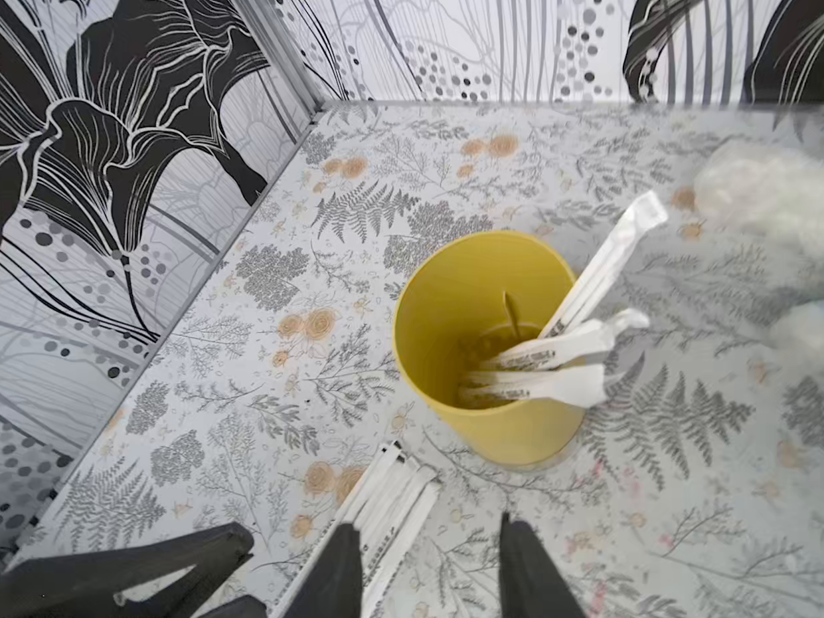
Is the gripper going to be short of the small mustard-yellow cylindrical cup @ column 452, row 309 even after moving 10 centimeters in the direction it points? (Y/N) Y
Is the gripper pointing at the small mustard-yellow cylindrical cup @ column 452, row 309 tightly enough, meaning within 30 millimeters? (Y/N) N
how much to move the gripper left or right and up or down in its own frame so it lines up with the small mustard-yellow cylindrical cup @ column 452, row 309 1.4 centimeters right, then 7.1 centimeters down
